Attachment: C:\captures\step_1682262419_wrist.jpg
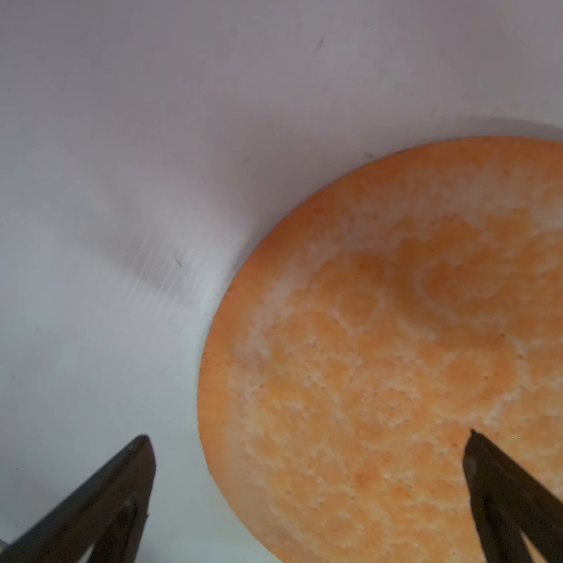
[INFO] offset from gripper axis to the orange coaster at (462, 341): right: 61 millimetres, up: 13 millimetres
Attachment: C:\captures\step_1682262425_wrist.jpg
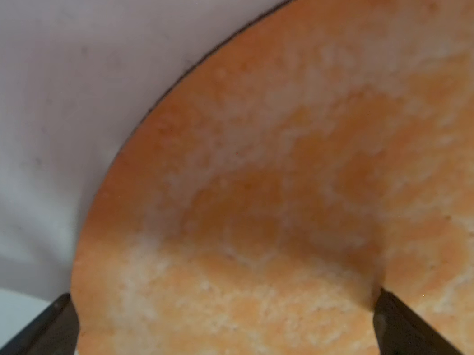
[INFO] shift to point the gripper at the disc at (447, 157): right: 59 millimetres, up: 49 millimetres
